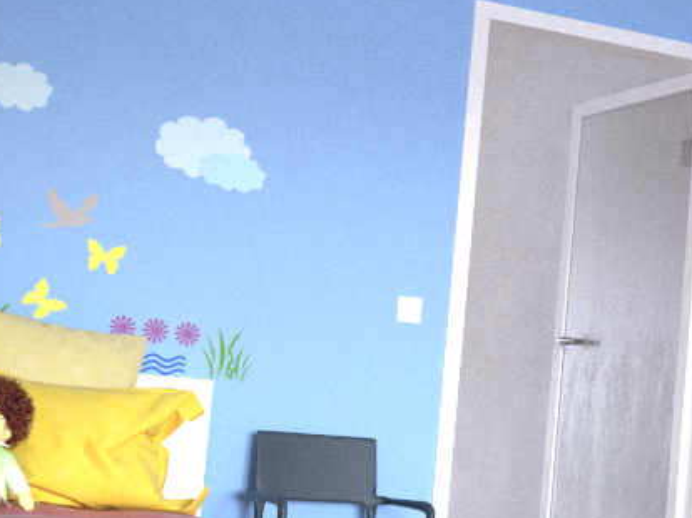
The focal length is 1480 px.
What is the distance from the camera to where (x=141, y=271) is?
14.6ft

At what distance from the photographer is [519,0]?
16.2 ft

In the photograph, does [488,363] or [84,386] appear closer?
[84,386]

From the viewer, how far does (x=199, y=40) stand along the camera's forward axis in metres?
4.56

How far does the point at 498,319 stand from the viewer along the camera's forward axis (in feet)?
22.8

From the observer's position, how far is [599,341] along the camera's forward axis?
5.69 metres

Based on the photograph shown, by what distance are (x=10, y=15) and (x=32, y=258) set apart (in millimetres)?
700

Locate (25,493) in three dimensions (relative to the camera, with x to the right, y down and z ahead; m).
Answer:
(-0.73, 0.54, 3.47)

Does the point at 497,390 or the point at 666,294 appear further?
the point at 497,390

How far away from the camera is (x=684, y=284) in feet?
17.0

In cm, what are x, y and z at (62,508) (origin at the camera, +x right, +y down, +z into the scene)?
(-67, 59, 357)

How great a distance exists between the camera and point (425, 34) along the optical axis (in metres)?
4.81

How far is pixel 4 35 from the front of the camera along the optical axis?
4.38m

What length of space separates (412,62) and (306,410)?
1165 millimetres

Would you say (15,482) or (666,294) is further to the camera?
(666,294)

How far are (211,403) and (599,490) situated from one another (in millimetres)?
1780

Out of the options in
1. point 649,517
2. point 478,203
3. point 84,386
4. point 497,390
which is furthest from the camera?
point 478,203

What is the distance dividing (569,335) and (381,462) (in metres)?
1.48

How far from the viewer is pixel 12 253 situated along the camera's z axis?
4351 millimetres

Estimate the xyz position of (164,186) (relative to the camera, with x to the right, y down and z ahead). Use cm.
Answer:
(-54, -22, 450)

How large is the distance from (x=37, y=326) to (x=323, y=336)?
0.93m

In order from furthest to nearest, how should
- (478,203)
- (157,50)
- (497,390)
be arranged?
(478,203)
(497,390)
(157,50)

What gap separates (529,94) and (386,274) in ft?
8.15
